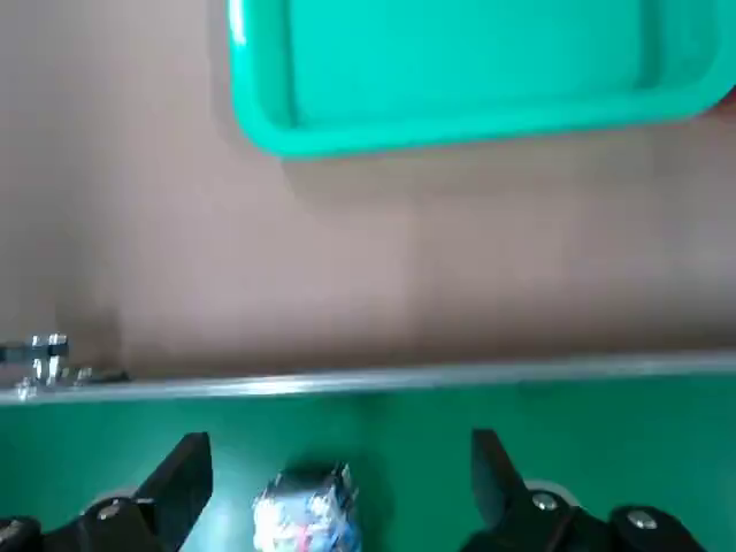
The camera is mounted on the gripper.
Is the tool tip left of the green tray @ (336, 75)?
no
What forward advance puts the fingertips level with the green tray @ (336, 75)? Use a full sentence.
Only counting the approach direction, the green tray @ (336, 75) is forward of the fingertip plane by 0.136 m.
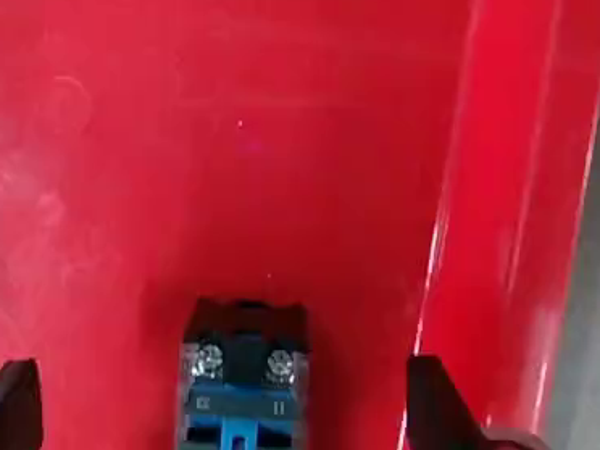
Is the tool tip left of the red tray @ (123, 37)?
no
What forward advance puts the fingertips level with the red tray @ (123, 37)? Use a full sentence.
Only counting the approach direction, the red tray @ (123, 37) is forward of the fingertip plane by 0.027 m.
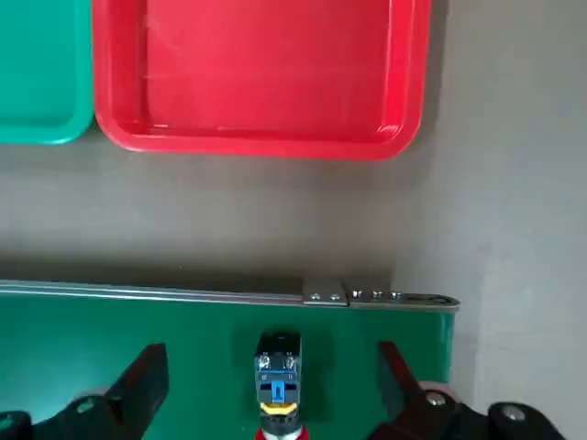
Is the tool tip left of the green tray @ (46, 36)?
no
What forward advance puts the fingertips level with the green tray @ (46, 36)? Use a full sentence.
Only counting the approach direction, the green tray @ (46, 36) is forward of the fingertip plane by 0.177 m.
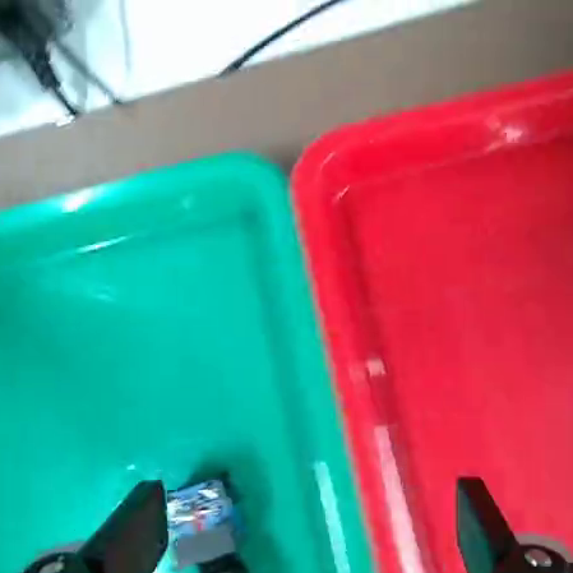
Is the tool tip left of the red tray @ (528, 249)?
yes
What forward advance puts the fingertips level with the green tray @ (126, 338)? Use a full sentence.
Only counting the approach direction, the green tray @ (126, 338) is forward of the fingertip plane by 0.149 m.
